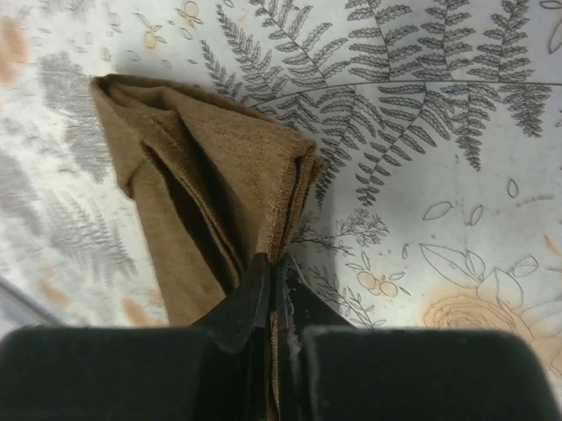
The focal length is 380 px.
Which would the camera see as farther away: point 172,117 or point 532,82? Return JSON.
=> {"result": "point 172,117"}
Camera distance of point 188,306 in inches? Return JSON.
=> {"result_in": 8.9}
What's the camera's distance to point 186,194 in inches? Return JSON.
=> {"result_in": 7.3}
point 262,303 or point 454,148 nearer to camera
Return JSON.
=> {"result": "point 262,303"}
